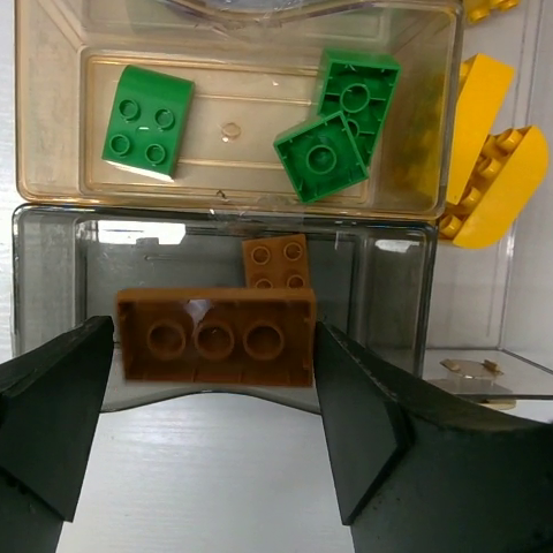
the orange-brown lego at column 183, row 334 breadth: 29 mm
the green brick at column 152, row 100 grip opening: 33 mm
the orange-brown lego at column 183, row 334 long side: 58 mm
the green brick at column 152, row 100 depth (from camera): 201 mm
